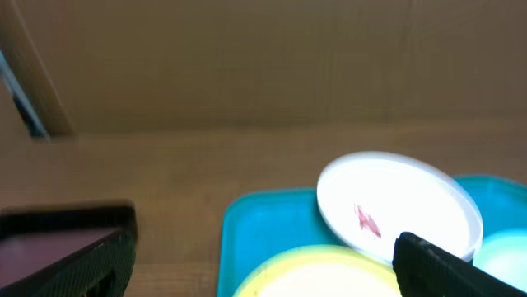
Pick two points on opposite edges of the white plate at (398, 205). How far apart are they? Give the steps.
Actual size ≈ 18.6 cm
Edges: (319, 206), (477, 206)
Size in the image = 477 − 319 = 158 px
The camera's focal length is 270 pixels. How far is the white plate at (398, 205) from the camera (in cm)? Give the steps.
Depth = focal length × actual size / size in the image = 270 × 18.6 / 158 = 31.8 cm
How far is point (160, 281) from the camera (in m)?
0.280
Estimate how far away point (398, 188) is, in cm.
37.2
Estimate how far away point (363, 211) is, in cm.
34.0
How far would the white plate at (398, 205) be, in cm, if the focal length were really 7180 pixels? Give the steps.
Depth = focal length × actual size / size in the image = 7180 × 18.6 / 158 = 845.2 cm
